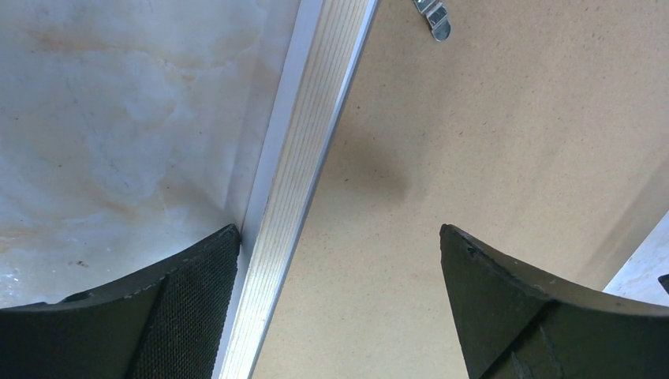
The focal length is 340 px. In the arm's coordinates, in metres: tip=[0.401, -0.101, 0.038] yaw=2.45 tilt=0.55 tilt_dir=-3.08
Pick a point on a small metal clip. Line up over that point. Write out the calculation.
Small metal clip: pixel (439, 27)
Spot straight below the gripper: (330, 220)
Error right in the image ~ 0.045 m
Error up in the image ~ 0.081 m
Image right, in the arm's axes = (cos(yaw), sin(yaw)) = (cos(2.45), sin(2.45)) = (-0.770, 0.638)
Image up, in the arm's axes = (-sin(yaw), cos(yaw)) = (-0.638, -0.770)
Move = error right * image right + error up * image up = 0.045 * (-0.770, 0.638) + 0.081 * (-0.638, -0.770) = (-0.086, -0.034) m
Goal = tip + move = (0.401, -0.101) + (-0.086, -0.034) = (0.315, -0.135) m
Distance to move = sqrt((-0.086)**2 + (-0.034)**2) = 0.092 m
Already lined up (within 0.02 m)? 0.092 >= 0.02, so no
